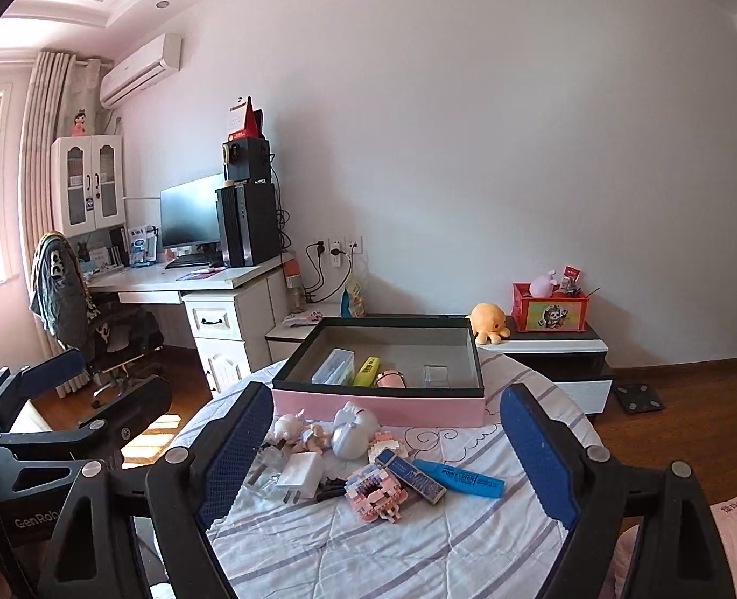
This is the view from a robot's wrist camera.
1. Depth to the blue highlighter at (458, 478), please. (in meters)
0.296
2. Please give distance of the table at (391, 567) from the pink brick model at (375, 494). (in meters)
0.075
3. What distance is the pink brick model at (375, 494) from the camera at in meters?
0.272
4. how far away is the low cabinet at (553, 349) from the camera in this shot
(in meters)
1.158
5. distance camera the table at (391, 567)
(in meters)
0.214
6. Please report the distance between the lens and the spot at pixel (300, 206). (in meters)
1.622
